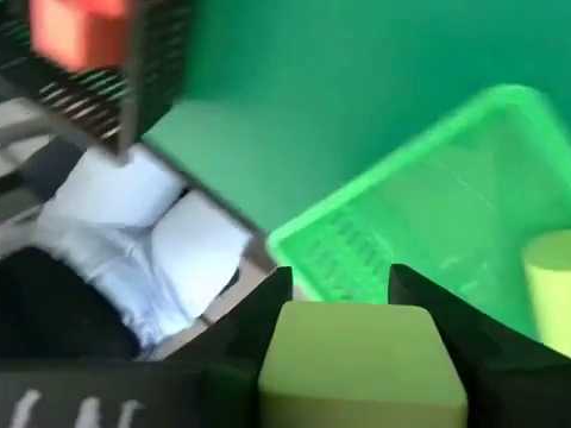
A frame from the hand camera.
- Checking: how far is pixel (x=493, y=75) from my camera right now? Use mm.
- 146 mm.
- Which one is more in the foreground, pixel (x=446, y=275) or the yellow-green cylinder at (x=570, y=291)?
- The yellow-green cylinder at (x=570, y=291).
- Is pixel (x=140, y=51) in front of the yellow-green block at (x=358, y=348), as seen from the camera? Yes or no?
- No.
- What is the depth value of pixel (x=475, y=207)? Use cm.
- 17.1 cm.
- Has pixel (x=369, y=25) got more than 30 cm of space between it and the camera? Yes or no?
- No.
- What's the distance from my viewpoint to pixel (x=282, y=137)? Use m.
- 0.212 m.
